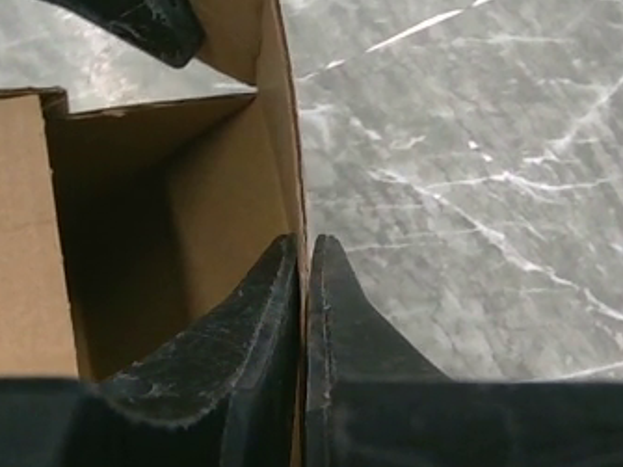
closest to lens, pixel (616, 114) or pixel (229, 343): pixel (229, 343)
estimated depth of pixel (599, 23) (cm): 42
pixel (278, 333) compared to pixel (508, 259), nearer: pixel (278, 333)
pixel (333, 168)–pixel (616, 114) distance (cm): 18
